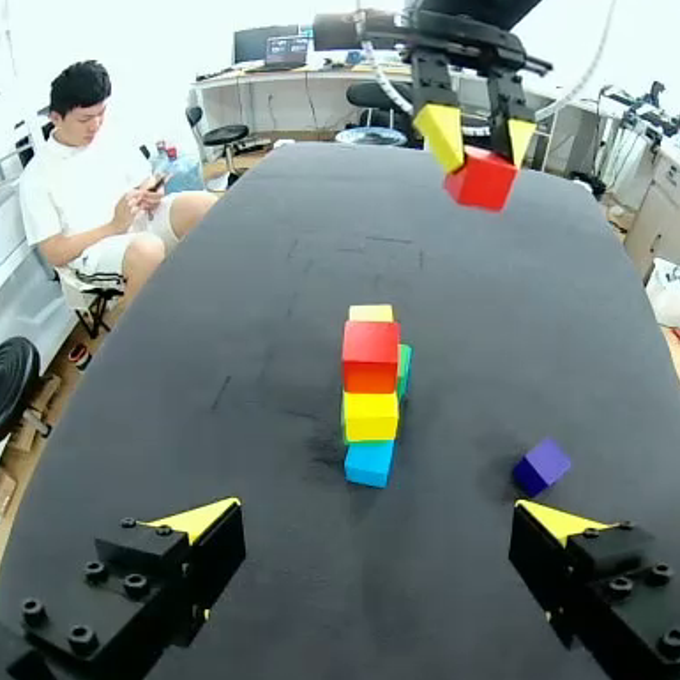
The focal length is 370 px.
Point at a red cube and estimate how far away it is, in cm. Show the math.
Position in the image: (368, 340)
Opposite edges: (369, 393), (372, 323)
Size in the image = sqrt((372 - 369)^2 + (393 - 323)^2) = 70 px
True size ≈ 4.0 cm
Distance from the camera = focal length * true size / size in the image = 370 * 4.0 / 70 = 21.1 cm
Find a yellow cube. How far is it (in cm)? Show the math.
Position in the image: (368, 414)
Opposite edges: (343, 417), (398, 417)
Size in the image = 398 - 343 = 55 px
True size ≈ 3.2 cm
Distance from the camera = focal length * true size / size in the image = 370 * 3.2 / 55 = 21.5 cm
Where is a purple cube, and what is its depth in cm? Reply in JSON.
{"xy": [541, 468], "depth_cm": 25.4}
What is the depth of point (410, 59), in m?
0.178
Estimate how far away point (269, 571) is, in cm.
23.1
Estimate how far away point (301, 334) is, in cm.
36.4
